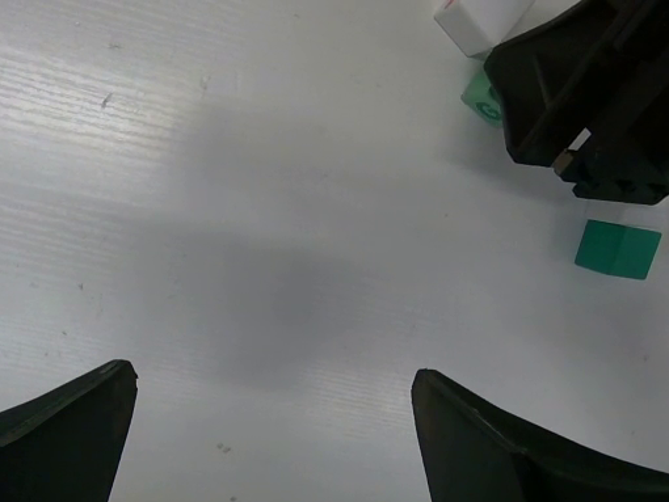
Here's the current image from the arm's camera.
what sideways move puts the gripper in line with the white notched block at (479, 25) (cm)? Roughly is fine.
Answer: 10 centimeters right.
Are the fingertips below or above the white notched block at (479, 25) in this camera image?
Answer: Below.
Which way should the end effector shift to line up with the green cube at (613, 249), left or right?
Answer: Right.
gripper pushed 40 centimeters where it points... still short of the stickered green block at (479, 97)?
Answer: No.
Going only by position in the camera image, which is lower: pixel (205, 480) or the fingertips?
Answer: Pixel (205, 480).
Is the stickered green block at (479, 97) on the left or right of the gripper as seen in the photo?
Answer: Right.
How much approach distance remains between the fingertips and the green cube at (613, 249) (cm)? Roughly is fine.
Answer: 15 centimeters.
